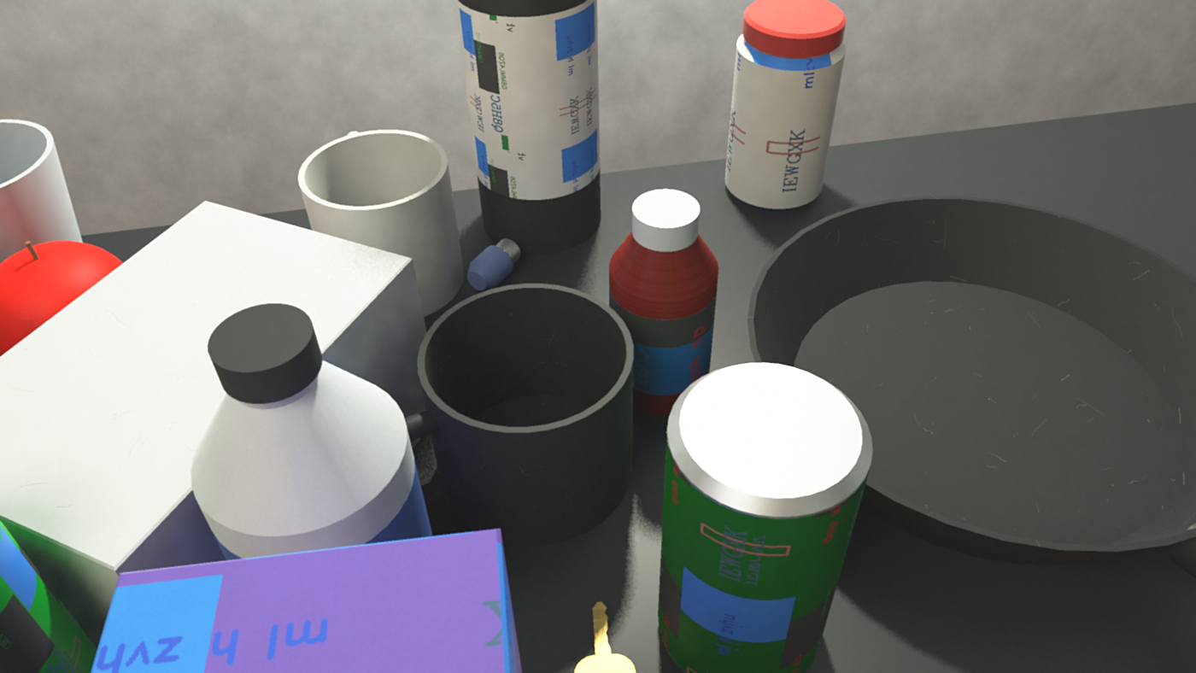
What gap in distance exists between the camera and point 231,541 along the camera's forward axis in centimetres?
28.8

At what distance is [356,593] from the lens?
0.170 metres

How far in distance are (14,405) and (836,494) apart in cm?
29.6

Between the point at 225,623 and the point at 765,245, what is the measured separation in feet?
1.481

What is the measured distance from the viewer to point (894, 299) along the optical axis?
52.5 cm

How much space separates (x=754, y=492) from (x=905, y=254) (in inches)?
11.76

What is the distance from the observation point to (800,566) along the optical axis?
0.297 metres

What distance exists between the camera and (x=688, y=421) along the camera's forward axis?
0.301 metres

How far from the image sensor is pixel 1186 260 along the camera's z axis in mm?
553

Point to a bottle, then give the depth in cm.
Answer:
(665, 297), 41.6 cm

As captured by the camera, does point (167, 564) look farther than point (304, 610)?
Yes

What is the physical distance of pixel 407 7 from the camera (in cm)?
87.4

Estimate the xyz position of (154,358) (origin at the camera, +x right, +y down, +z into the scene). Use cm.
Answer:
(-17.3, 0.8, 36.0)

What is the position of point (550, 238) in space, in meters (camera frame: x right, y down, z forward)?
(-0.029, -0.059, 0.561)

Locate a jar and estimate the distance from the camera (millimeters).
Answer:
[784, 102], 539 millimeters

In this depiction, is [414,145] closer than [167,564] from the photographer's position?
No

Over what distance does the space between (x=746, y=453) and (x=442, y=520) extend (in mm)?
183

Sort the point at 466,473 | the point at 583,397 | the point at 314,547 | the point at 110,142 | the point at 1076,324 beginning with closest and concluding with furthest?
the point at 314,547 → the point at 466,473 → the point at 583,397 → the point at 1076,324 → the point at 110,142

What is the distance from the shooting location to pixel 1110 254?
499 mm
